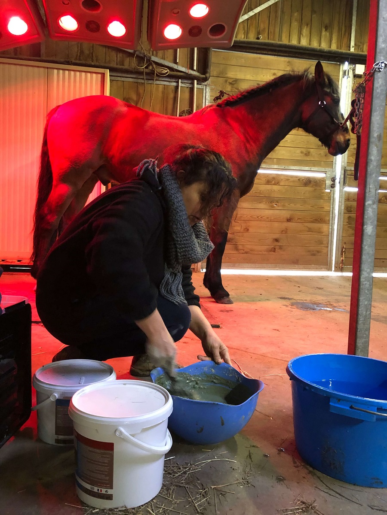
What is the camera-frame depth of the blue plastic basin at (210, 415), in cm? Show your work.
Edge pixels: (172, 398), (258, 398)
Actual size parallel to the image plane ≈ 22.3 cm
Apparent size = 258 − 172 = 86 px
Focal length ≈ 380 px
Distance = focal length × actual size / apparent size = 380 × 22.3 / 86 = 98.5 cm
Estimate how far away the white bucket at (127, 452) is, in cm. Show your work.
Edge pixels: (120, 380), (120, 507)
Actual size parallel to the image plane ≈ 27.0 cm
Apparent size = 507 − 380 = 127 px
Distance = focal length × actual size / apparent size = 380 × 27.0 / 127 = 80.8 cm
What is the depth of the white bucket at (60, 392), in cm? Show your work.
Edge pixels: (71, 359), (71, 444)
Actual size parallel to the image plane ≈ 23.2 cm
Apparent size = 444 − 359 = 85 px
Distance = focal length × actual size / apparent size = 380 × 23.2 / 85 = 103.7 cm
